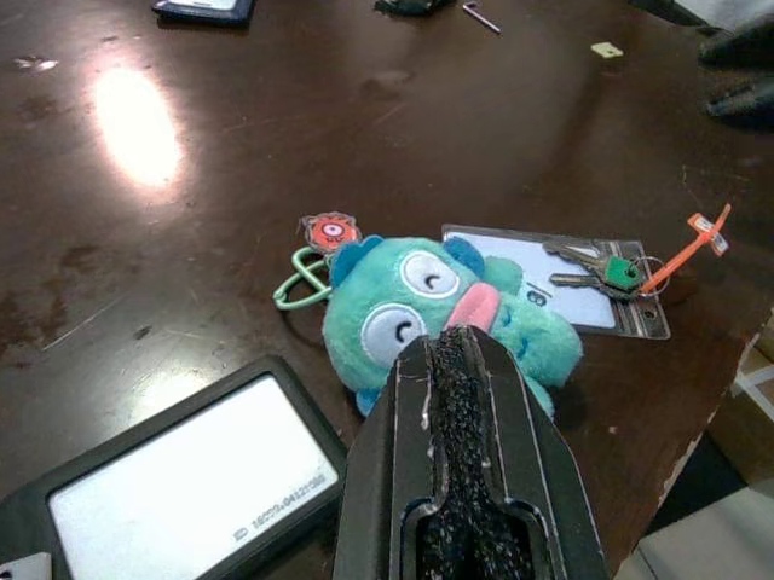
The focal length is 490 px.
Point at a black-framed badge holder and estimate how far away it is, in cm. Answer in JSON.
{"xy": [232, 471], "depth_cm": 16.1}
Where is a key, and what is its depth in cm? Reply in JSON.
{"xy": [619, 272], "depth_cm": 24.1}
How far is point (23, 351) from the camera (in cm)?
18.7
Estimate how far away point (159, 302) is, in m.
0.208
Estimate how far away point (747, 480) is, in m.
0.842
